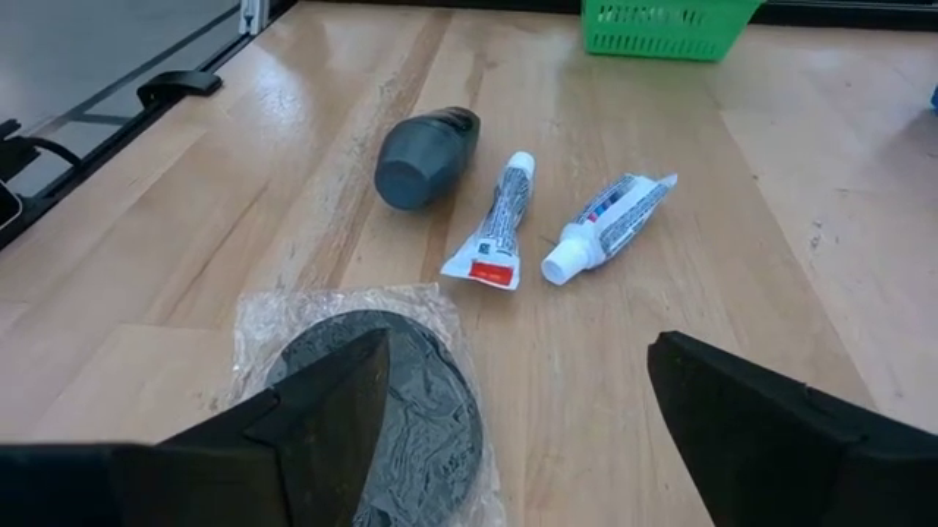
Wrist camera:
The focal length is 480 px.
Relative to the gripper, the dark oblong bottle seen at [427, 157] is on the left.
Measured along the approach axis, the fingertips are short of the dark oblong bottle seen at [427, 157] by fifteen centimetres.
The gripper, to aim squarely at the dark oblong bottle seen at [427, 157], must move in the image up.
